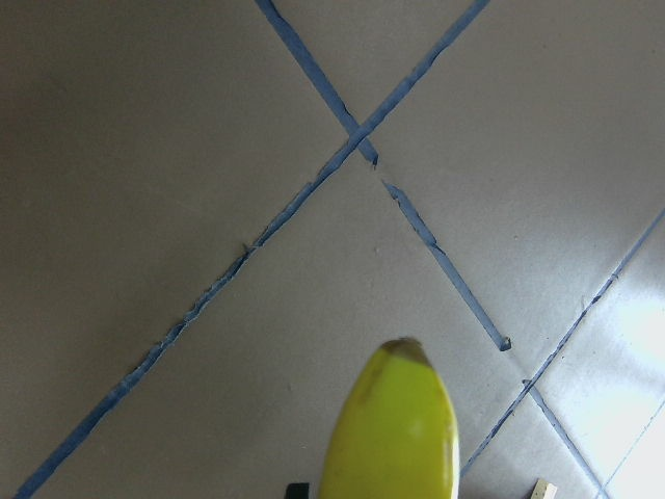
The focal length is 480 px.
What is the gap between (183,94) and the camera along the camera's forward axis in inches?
10.52

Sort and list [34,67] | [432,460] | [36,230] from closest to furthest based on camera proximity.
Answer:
[432,460] < [34,67] < [36,230]

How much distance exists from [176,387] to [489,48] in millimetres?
339

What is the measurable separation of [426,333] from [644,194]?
1.125ft

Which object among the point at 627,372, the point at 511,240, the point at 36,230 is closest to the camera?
the point at 36,230

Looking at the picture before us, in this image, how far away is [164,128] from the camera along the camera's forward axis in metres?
0.268

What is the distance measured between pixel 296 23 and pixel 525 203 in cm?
27.8

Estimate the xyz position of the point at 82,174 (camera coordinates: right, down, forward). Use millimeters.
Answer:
(-131, -41, 253)

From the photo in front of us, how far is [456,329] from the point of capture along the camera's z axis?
0.460m

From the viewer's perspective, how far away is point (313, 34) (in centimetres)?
29.6

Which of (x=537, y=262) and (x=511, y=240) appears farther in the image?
(x=537, y=262)

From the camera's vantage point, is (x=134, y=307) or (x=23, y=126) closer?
(x=23, y=126)

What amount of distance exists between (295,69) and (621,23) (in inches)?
13.58

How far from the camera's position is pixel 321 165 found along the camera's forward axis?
32.8 cm

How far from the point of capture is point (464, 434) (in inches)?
20.63

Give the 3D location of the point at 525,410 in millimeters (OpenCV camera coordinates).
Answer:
(230, 189, 577)

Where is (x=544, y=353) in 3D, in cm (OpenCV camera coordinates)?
(24.6, 11.8, 56.1)

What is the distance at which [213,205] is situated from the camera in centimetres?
29.6

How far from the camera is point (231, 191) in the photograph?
0.299 m

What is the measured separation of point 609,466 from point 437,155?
0.692 m

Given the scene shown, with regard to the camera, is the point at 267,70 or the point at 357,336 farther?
the point at 357,336

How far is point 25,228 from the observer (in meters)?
0.247

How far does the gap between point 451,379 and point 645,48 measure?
38.5 centimetres
